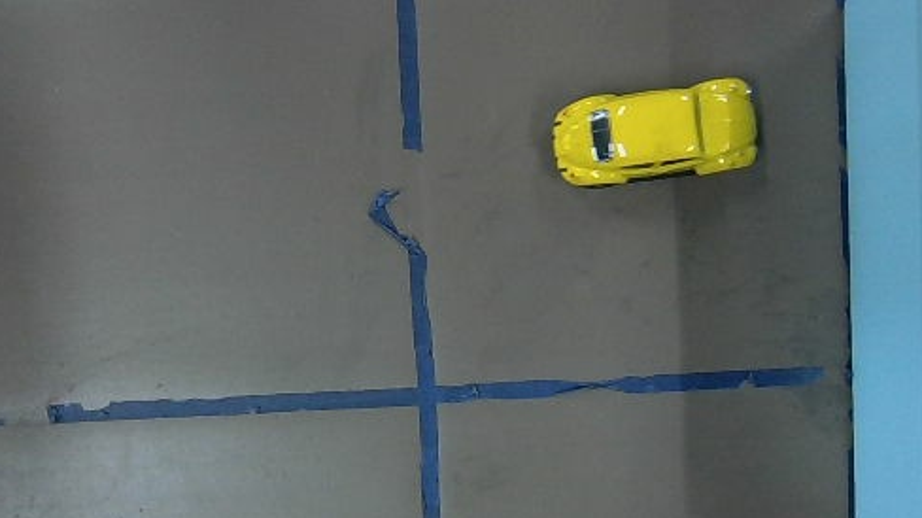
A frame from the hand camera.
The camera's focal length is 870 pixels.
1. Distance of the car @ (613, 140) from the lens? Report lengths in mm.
457
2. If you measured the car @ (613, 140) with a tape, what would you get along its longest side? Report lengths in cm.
10.3
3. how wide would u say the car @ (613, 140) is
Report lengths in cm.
4.4
